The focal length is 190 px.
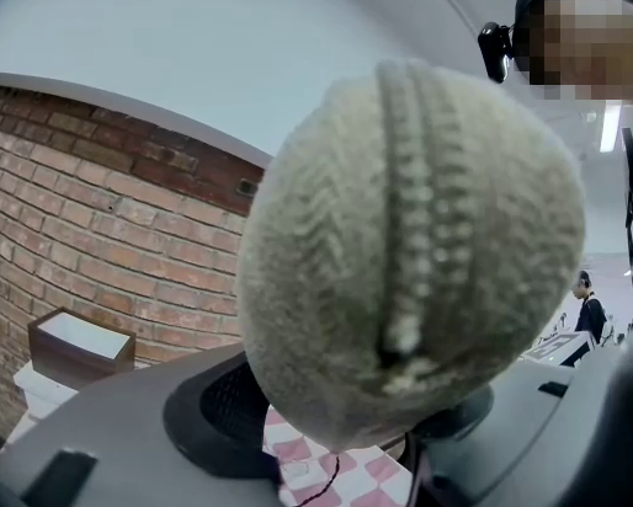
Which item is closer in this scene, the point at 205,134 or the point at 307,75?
the point at 205,134

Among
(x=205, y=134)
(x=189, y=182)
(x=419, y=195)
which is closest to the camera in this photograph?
(x=419, y=195)

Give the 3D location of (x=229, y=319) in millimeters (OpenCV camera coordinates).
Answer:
(-255, 194, 510)

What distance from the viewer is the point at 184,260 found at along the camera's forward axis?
45.2cm

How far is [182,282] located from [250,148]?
1.292ft

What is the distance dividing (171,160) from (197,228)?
0.21 meters

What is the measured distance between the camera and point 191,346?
451mm

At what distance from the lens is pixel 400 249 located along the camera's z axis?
46 mm

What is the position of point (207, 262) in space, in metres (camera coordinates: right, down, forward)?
(-0.303, 0.027, 0.483)

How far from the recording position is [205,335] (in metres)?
0.47

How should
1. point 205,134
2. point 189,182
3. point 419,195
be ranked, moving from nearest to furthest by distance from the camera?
point 419,195 < point 205,134 < point 189,182

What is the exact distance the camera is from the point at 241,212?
0.53m

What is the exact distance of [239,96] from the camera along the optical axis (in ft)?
1.21

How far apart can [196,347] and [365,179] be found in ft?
2.02

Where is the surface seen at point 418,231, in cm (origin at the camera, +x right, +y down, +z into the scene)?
(2.7, -0.6, 4.5)

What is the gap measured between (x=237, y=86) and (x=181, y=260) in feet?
1.57

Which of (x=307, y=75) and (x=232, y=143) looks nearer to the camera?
(x=232, y=143)

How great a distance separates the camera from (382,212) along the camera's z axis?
4.7 centimetres

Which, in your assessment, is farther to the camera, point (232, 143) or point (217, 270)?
point (217, 270)

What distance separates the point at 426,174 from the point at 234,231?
548 millimetres

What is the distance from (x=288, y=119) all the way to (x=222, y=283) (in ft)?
1.61

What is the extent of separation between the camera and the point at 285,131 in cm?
43.6

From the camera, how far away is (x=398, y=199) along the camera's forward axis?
0.05 metres
